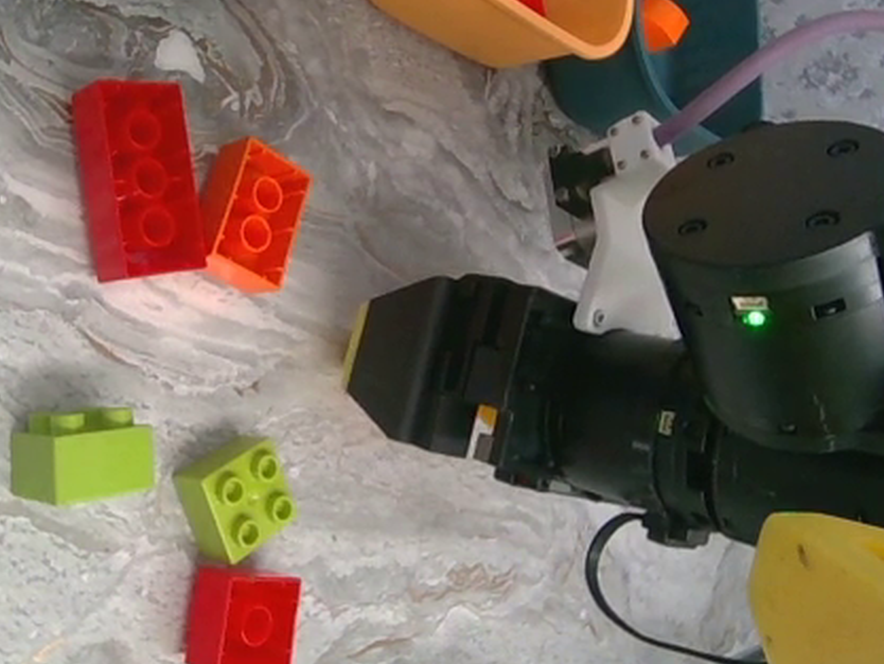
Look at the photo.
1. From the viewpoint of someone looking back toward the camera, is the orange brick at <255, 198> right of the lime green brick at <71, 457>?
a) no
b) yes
a
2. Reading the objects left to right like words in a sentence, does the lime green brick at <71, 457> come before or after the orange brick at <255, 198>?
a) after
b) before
b
